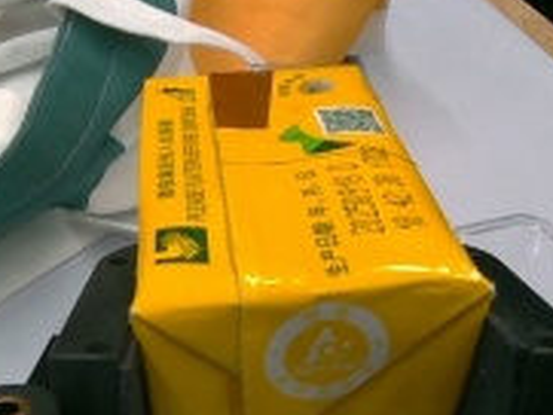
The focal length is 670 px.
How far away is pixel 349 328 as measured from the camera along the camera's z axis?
0.242 feet

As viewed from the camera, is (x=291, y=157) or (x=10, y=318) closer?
(x=291, y=157)

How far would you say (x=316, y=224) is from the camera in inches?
3.09

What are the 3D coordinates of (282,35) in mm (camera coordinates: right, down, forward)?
(3, -85, 334)

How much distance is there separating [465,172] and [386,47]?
12.4 centimetres

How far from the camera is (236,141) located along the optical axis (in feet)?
0.302

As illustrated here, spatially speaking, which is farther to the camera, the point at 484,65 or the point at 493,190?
the point at 484,65

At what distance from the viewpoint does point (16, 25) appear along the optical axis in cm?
39.7

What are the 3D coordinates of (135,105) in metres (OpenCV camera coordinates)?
(-0.060, -0.043, 0.283)

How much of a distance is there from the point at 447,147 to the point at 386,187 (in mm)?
304

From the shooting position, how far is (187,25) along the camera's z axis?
0.273 meters

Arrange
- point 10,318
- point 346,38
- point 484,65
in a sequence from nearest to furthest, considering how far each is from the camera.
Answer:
point 10,318, point 346,38, point 484,65

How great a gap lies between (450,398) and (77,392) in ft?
0.150

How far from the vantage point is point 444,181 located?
0.356 m

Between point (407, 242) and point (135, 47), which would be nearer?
point (407, 242)

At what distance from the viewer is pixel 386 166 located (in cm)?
8.8

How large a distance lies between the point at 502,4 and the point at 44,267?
41.7 cm

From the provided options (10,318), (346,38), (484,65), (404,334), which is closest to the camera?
(404,334)

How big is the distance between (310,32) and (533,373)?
11.16 inches

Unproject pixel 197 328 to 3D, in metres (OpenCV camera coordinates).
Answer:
(-0.009, 0.013, 0.070)

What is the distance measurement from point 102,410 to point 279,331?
21 millimetres

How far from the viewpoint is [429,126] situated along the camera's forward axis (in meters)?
0.389

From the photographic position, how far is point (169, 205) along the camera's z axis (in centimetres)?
8.2
